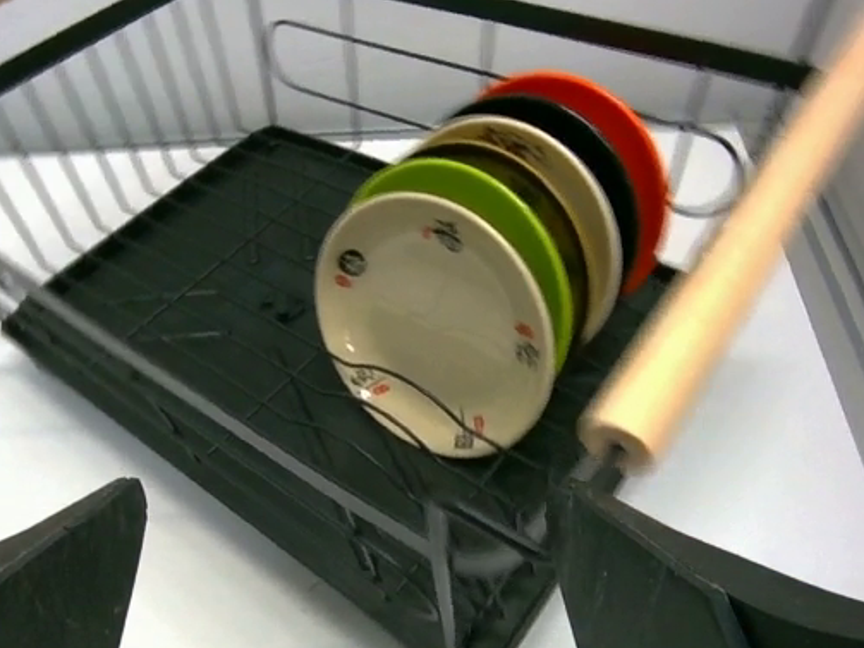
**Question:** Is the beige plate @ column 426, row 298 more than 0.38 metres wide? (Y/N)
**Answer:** N

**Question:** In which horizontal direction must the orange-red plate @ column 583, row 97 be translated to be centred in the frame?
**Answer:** left

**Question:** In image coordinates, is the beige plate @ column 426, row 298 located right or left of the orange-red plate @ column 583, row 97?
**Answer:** left

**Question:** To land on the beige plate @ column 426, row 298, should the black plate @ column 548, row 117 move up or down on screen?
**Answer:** down

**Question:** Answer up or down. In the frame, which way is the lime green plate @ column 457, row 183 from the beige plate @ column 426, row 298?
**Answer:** up

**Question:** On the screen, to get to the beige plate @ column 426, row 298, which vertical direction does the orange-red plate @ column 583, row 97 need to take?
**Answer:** down

